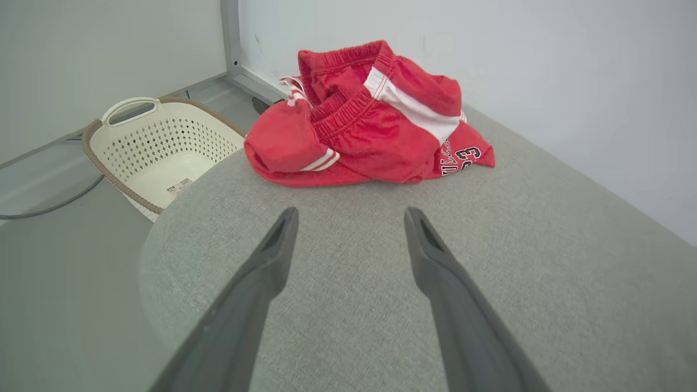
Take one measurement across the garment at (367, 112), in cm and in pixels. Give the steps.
Actual span ~ 11.2 cm
Edge pixels: (365, 43), (370, 180)
Apparent span = sqrt((370 - 365)**2 + (180 - 43)**2) = 137 px
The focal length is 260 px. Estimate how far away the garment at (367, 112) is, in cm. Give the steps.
Distance = focal length * actual span / apparent span = 260 * 11.2 / 137 = 21.3 cm
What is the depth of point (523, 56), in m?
0.462
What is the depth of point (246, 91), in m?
0.791
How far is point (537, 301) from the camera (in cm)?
22.2
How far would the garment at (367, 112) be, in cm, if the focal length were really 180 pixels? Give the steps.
Distance = focal length * actual span / apparent span = 180 * 11.2 / 137 = 14.7 cm
